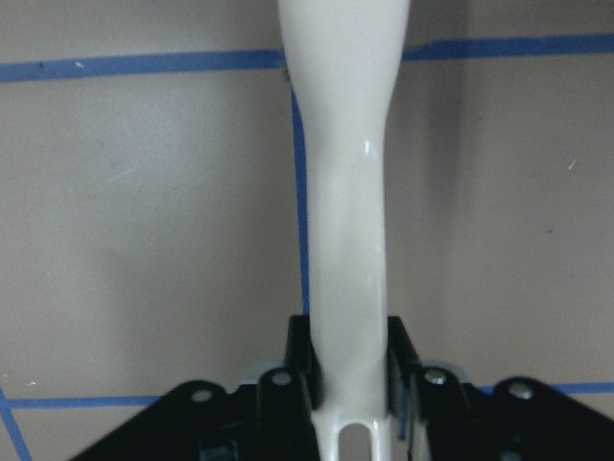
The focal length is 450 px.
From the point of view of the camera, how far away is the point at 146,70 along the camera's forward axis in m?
0.241

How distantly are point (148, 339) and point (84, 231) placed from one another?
88mm

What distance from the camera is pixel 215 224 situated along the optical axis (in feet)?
0.914

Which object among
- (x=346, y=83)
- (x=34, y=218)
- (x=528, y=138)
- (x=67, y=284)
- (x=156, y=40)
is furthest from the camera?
(x=67, y=284)

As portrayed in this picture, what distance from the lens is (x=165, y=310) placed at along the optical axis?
0.306 m

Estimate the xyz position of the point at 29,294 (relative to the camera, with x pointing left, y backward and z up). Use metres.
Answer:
(0.192, -0.300, -0.044)

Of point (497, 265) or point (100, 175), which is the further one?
point (497, 265)

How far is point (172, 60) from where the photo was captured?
0.239m

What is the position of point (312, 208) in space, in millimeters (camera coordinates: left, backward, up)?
(1, -141, 6)

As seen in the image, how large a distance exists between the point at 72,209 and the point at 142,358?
0.118 meters

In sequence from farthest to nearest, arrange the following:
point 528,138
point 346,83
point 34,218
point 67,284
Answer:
point 67,284
point 34,218
point 528,138
point 346,83

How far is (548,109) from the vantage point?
24.8 centimetres

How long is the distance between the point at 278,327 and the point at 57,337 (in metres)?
0.157

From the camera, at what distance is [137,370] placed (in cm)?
32.8

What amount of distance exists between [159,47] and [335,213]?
0.161 m

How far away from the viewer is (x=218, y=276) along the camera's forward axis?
0.965 ft

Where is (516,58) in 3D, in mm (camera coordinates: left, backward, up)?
(-107, -237, 91)

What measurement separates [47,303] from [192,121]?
0.167 meters

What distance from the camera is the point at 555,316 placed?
12.07 inches

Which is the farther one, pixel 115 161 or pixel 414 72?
pixel 115 161

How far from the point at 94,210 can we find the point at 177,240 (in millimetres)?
52

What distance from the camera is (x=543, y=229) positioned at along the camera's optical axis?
279mm
